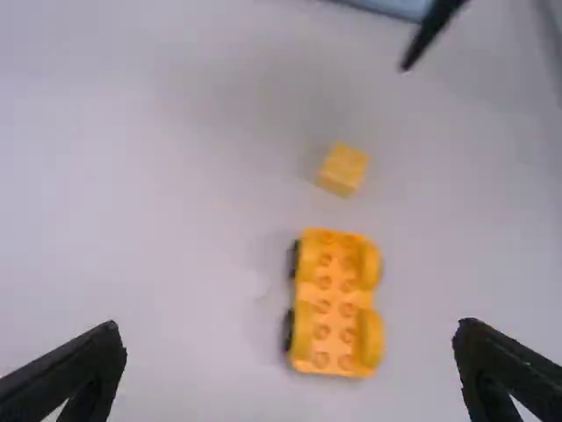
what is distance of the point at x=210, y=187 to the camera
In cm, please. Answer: Maybe 27.4cm.
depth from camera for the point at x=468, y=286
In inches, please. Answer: Approximately 10.5in.
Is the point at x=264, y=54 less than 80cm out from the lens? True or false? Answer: true
